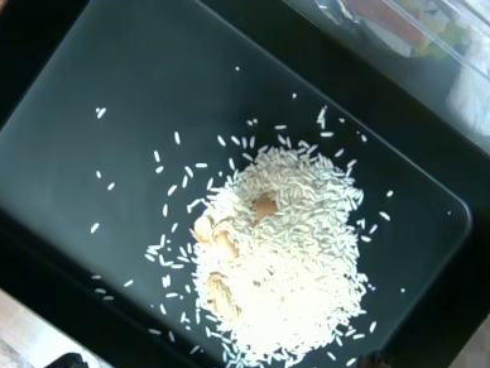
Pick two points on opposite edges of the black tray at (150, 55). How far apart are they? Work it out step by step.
True size ≈ 18.6 cm
Edges: (107, 360), (332, 39)
Apparent size = √((332 - 107)² + (360 - 39)²) = 392 px
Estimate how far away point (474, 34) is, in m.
0.142
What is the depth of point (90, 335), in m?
0.201
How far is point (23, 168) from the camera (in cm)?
22.6
